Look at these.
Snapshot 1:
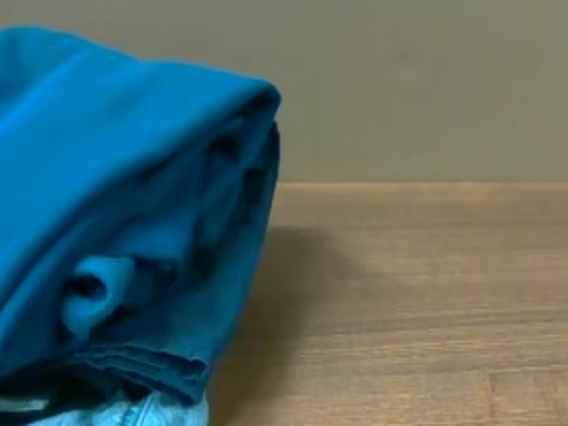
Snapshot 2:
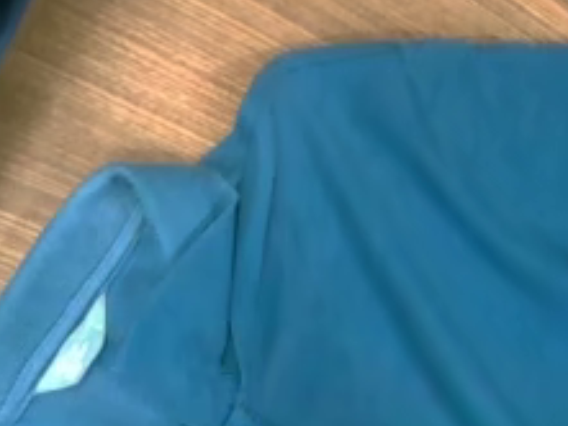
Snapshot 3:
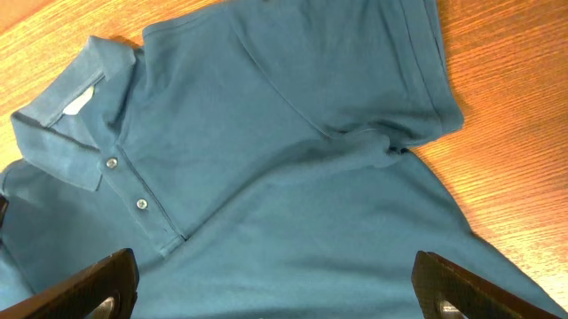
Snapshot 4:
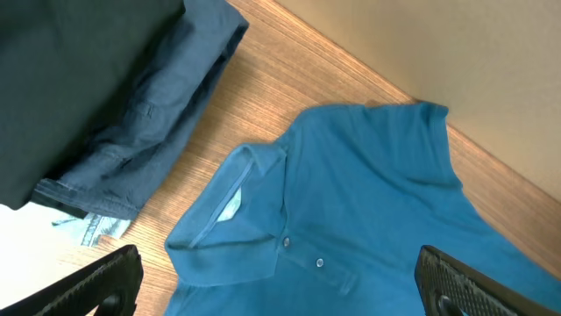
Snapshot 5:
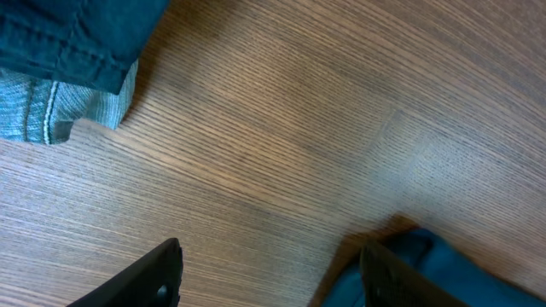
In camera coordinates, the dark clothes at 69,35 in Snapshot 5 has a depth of 9.1 centimetres.
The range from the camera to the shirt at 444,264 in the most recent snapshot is 22.0 centimetres.
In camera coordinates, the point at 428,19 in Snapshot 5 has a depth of 16.7 centimetres.
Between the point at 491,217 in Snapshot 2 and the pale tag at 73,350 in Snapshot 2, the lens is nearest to the pale tag at 73,350 in Snapshot 2.
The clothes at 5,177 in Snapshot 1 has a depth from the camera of 34.4 centimetres.
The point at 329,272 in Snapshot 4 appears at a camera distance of 40.3 centimetres.
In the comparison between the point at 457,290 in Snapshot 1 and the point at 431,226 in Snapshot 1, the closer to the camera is the point at 457,290 in Snapshot 1.
